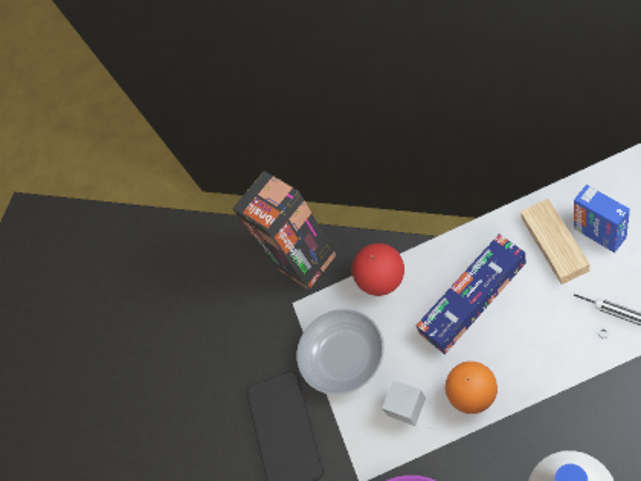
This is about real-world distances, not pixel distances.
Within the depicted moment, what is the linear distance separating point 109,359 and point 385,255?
462mm

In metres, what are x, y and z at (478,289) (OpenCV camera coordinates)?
(0.219, 0.068, 1.132)

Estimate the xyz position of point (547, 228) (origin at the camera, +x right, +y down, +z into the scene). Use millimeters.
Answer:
(324, -17, 1160)

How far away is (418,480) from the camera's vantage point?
1.055 metres

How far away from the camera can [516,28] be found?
50.82 inches

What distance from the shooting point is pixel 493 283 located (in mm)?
1130

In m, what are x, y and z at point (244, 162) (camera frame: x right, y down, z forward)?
(-0.176, -0.182, 1.948)

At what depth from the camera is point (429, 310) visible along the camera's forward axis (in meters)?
1.138

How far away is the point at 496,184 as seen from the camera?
1744 millimetres

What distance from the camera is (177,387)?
4.054ft

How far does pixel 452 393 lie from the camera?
3.482 feet

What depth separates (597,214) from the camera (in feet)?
3.557

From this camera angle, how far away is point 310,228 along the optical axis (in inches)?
45.86
